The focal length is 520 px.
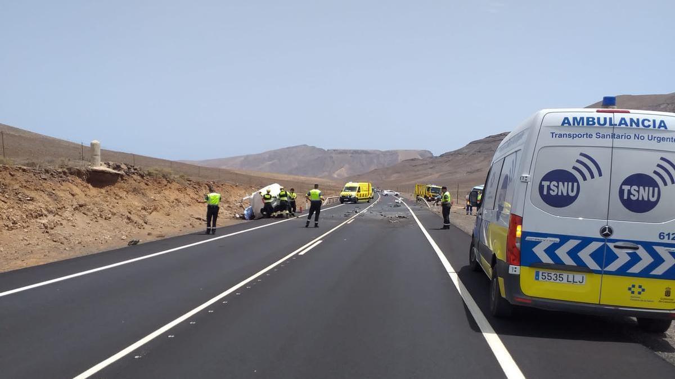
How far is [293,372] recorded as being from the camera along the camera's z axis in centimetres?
524

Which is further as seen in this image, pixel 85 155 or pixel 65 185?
pixel 85 155

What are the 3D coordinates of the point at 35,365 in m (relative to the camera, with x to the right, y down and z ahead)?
(-3.12, 1.82, 5.41)

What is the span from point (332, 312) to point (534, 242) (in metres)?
3.03

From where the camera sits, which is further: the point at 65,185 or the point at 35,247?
the point at 65,185

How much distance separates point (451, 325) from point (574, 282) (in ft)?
5.44

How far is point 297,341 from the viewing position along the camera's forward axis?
6281mm

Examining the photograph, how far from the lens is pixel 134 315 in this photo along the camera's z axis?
24.6 feet

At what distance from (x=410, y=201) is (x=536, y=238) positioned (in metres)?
60.8

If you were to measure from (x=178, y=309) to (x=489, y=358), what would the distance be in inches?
181

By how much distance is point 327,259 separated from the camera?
43.4ft

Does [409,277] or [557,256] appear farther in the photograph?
[409,277]

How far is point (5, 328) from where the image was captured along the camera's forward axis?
6.79 metres

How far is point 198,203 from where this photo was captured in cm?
3184

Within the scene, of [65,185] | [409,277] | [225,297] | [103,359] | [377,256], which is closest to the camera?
[103,359]

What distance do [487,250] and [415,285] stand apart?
1.77 metres

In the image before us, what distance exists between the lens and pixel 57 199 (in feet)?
65.9

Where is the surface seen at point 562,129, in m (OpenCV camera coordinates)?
(2.83, -0.75, 6.56)

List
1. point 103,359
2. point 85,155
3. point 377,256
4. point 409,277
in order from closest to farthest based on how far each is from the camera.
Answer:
point 103,359 → point 409,277 → point 377,256 → point 85,155

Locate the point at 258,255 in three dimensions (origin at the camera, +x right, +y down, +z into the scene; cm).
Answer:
(-212, 176, 1402)

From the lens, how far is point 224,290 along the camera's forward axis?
30.6 ft

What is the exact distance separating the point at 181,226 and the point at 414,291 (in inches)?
699

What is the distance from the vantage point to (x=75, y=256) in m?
14.2
